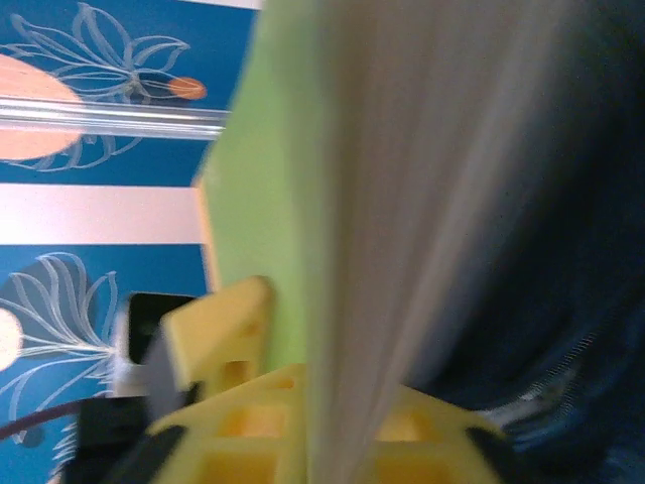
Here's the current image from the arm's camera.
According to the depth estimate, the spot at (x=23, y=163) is 26.5 in from the camera.
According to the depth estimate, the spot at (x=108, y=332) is 25.1 in from the camera.
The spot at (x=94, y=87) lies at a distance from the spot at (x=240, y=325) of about 27.8 in.
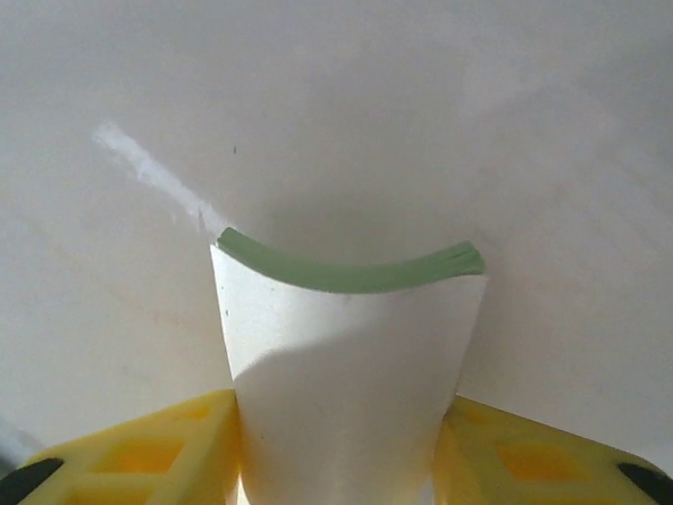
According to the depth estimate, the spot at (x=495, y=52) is 3.1 in from the camera.
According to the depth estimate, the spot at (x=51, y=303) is 4.0 in from the camera.
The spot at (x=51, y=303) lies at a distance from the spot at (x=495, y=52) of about 4.3 in.
